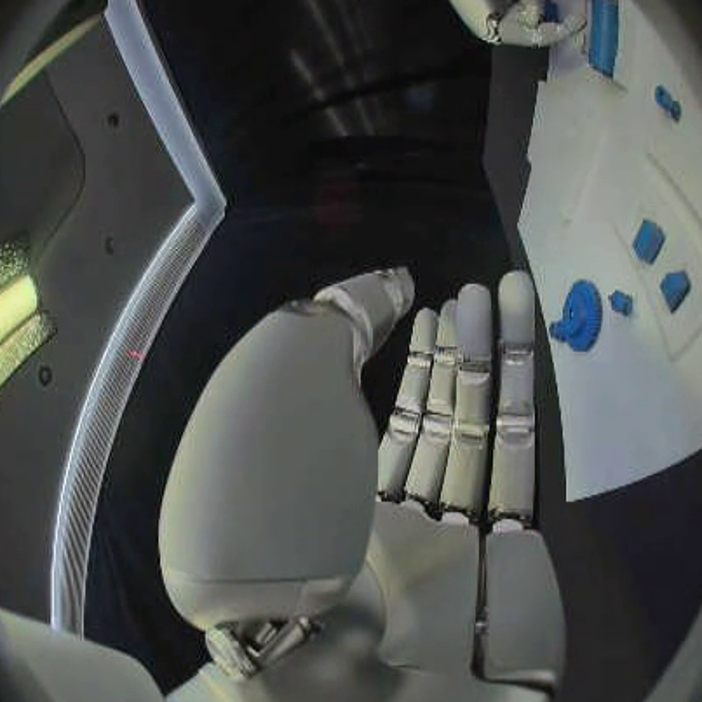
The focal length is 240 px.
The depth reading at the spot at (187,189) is 129 centimeters.
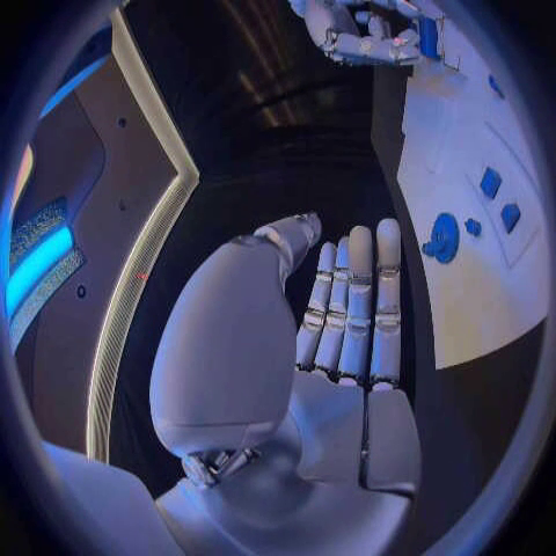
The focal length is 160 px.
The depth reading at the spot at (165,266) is 112 centimeters.
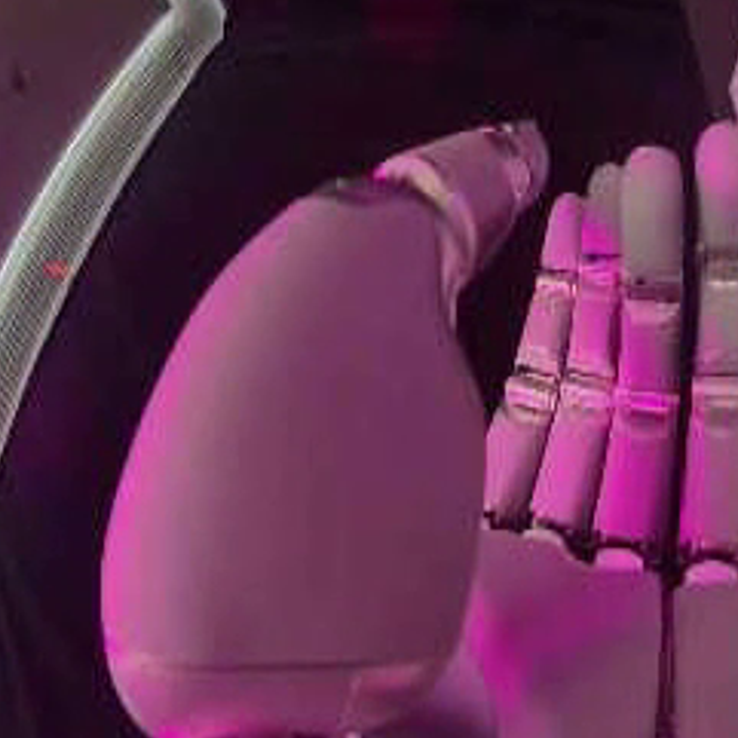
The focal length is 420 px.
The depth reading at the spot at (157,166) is 130 centimeters.
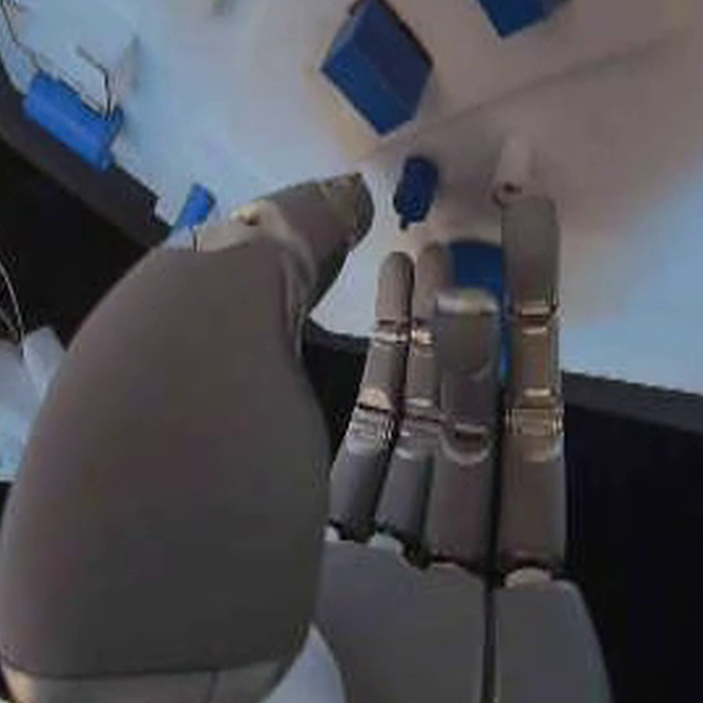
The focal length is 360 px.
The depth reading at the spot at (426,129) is 10 centimeters.
